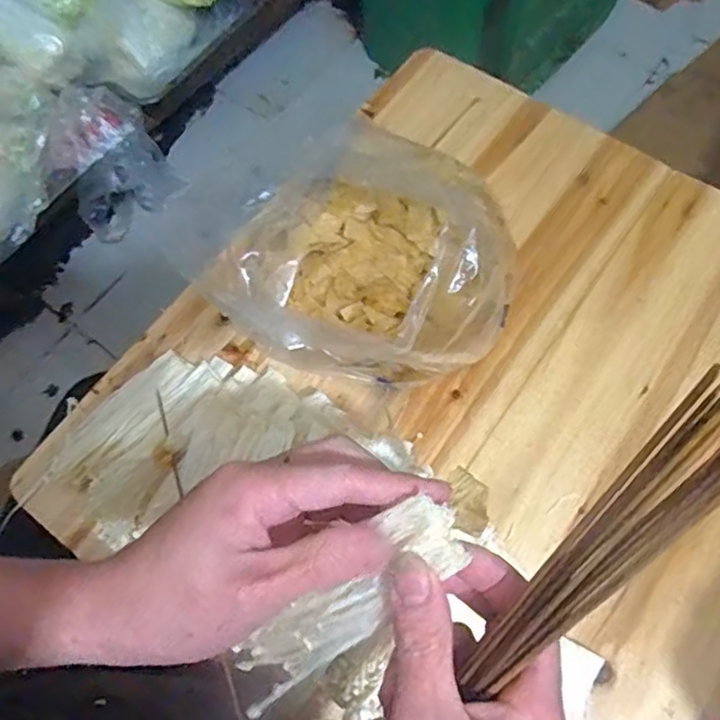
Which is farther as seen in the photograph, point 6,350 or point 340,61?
point 340,61

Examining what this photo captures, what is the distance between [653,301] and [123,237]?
1.075 m

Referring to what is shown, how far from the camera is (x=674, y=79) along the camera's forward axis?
4.726ft

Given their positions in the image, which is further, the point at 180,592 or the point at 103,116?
the point at 103,116

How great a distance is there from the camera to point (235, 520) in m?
0.269

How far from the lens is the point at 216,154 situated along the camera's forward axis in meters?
1.581

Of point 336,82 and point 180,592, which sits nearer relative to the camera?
point 180,592

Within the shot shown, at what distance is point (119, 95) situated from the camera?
1.127 m

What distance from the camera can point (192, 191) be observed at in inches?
64.27

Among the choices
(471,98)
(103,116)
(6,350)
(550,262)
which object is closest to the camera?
(550,262)

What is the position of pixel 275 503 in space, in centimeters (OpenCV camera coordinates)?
(-3.7, 6.2, 27.4)

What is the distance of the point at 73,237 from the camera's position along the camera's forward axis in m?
1.369

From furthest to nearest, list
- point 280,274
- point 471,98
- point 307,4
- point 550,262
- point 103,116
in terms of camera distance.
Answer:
point 307,4, point 103,116, point 471,98, point 550,262, point 280,274

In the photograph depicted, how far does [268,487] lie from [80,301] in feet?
3.983

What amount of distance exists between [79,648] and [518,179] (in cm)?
62.7

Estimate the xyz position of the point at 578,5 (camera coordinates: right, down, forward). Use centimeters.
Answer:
(42.5, -69.1, 123.7)

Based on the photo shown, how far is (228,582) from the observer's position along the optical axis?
0.262 metres

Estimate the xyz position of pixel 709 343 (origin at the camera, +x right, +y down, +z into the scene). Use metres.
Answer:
(0.347, -0.017, 0.631)

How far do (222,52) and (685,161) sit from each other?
1.028 metres

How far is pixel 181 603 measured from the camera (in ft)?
0.854

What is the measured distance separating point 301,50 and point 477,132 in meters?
0.969

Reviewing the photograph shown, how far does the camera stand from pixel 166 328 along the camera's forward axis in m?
0.653

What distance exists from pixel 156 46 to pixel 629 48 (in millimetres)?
1071
